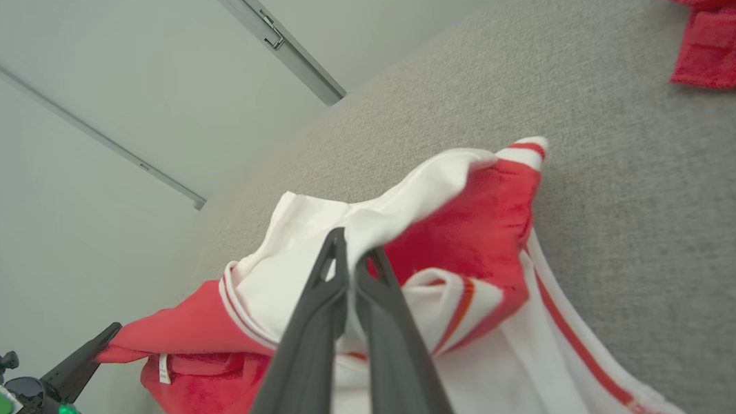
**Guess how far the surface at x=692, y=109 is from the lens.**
approximately 0.125 metres

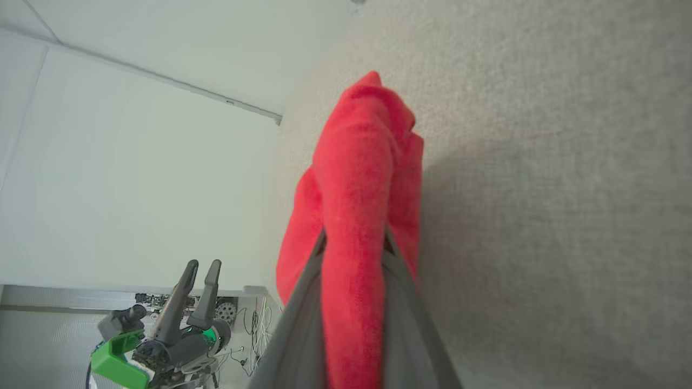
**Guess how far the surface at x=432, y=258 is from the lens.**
approximately 0.134 metres

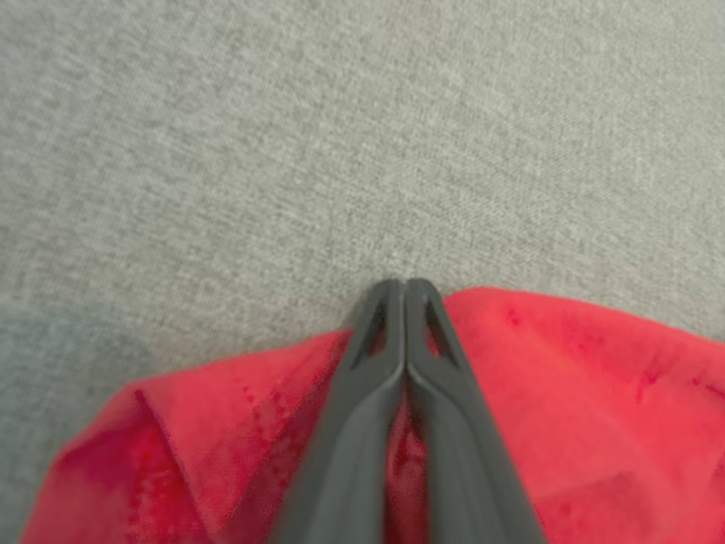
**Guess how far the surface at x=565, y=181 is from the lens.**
approximately 0.123 metres

